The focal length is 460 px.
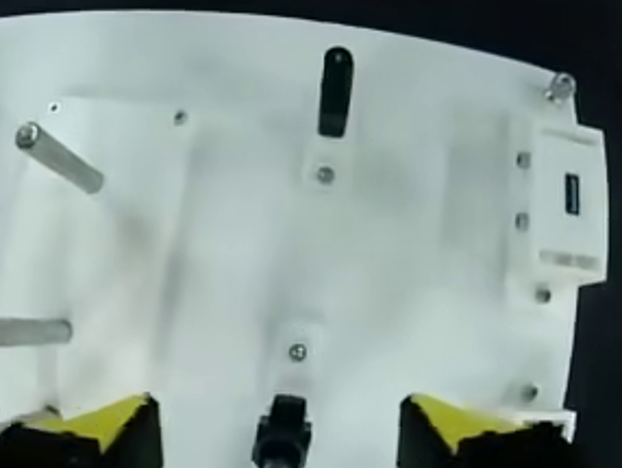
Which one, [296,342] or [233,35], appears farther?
[233,35]

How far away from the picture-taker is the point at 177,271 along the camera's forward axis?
13.4cm

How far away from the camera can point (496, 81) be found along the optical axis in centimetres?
14.7

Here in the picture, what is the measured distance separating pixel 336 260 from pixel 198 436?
0.067 m

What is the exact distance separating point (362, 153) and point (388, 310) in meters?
0.048

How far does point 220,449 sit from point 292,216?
0.073 m

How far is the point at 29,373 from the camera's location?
0.127 m

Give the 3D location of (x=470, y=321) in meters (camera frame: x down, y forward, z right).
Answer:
(0.026, 0.131, 0.048)

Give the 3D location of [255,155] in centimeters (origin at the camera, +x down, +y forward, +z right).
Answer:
(-2.4, 14.1, -1.7)

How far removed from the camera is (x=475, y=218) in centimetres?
13.7

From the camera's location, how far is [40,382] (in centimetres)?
12.6

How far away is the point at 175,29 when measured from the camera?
0.152 metres

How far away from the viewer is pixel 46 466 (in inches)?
2.49

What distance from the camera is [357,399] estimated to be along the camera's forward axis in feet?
0.416

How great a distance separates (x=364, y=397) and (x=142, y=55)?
0.137 metres

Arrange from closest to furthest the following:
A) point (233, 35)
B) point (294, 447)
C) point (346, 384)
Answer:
point (294, 447) < point (346, 384) < point (233, 35)

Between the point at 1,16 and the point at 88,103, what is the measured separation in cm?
9.2

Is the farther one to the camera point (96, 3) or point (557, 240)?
point (96, 3)

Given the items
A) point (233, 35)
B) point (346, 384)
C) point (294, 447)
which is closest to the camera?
point (294, 447)

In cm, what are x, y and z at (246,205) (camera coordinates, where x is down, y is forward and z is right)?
(-0.9, 13.8, -1.9)

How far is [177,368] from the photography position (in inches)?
5.07

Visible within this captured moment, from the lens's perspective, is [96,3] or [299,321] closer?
[299,321]

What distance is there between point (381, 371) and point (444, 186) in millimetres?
59
